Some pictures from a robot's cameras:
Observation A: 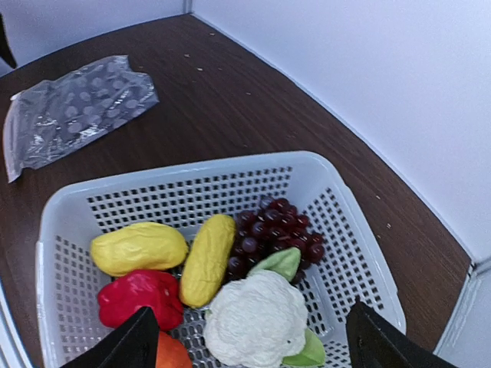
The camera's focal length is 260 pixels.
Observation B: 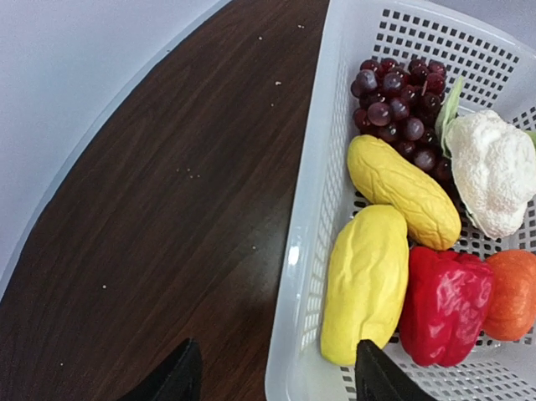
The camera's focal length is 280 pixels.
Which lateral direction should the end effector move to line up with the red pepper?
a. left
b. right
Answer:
b
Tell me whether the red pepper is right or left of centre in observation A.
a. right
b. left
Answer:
b
